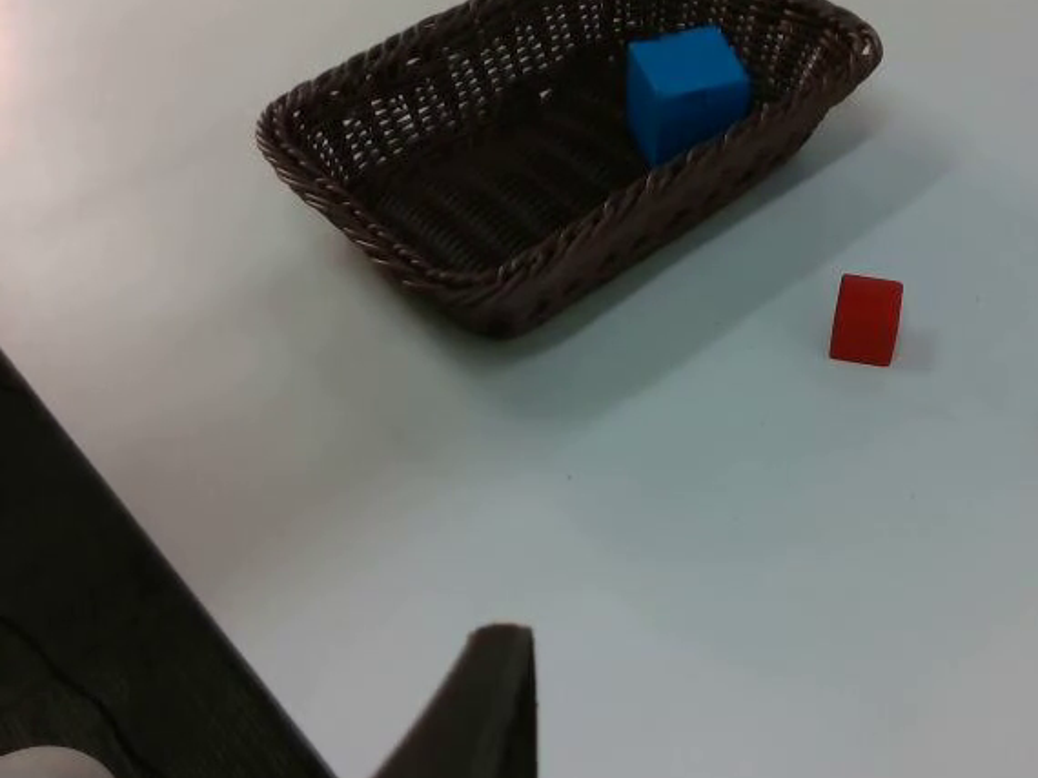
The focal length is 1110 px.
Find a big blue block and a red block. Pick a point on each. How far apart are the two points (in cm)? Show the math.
Big blue block: pixel (689, 93), depth ≈ 55.9 cm
Red block: pixel (867, 312), depth ≈ 50.1 cm
Gap in the image plane ≈ 13.7 cm
Depth gap = 55.9 - 50.1 = 5.8 cm
Total distance = sqrt(gap in the image plane^2 + depth gap^2) = sqrt(13.7^2 + 5.8^2) = 14.9 cm
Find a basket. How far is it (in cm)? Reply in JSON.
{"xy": [467, 148], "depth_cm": 62.9}
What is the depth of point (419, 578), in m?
0.45
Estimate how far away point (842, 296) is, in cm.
50.9
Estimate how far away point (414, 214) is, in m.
0.59
